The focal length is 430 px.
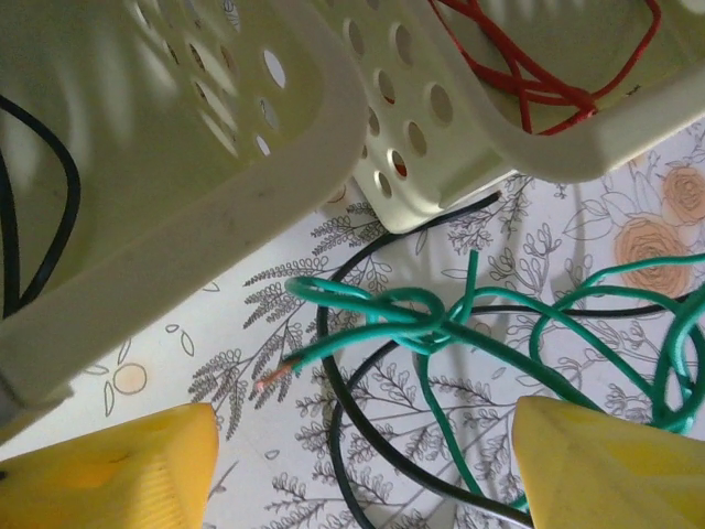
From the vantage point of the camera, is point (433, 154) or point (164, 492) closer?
point (164, 492)

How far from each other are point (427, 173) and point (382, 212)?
0.040 meters

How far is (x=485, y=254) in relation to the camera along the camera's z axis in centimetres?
16.5

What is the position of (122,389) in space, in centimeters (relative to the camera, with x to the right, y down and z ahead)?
(-7.0, 3.7, 12.7)

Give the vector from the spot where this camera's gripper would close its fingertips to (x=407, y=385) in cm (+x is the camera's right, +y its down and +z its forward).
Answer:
(1.6, 0.7, 5.4)

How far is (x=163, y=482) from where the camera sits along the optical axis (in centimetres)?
7.2

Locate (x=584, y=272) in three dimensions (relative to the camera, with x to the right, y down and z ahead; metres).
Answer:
(0.093, 0.003, 0.174)

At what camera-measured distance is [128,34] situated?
0.476ft

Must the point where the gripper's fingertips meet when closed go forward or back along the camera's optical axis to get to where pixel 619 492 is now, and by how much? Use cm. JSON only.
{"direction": "back", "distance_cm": 3.6}

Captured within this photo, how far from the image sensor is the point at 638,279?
0.179m

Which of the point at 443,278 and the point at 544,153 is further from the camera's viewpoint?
the point at 443,278

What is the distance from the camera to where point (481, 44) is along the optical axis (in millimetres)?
181

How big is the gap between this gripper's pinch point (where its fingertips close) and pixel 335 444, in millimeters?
50

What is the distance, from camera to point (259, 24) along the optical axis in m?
0.076

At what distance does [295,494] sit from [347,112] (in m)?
0.116

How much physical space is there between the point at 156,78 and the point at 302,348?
0.338 feet

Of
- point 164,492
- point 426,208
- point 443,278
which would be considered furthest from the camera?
point 443,278

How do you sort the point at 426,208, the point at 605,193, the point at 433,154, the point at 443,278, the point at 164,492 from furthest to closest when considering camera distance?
the point at 605,193, the point at 443,278, the point at 426,208, the point at 433,154, the point at 164,492

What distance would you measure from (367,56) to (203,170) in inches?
2.69

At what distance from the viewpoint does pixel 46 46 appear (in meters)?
0.138

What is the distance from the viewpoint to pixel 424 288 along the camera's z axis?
15.6 centimetres

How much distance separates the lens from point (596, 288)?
0.172 meters

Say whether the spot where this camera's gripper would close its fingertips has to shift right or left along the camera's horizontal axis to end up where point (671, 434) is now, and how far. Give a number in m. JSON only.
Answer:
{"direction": "right", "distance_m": 0.051}

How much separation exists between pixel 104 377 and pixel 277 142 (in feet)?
0.289

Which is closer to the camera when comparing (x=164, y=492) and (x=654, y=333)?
(x=164, y=492)

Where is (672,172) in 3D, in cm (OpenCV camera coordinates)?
(14.6, -4.3, 19.6)

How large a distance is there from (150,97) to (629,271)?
0.197m
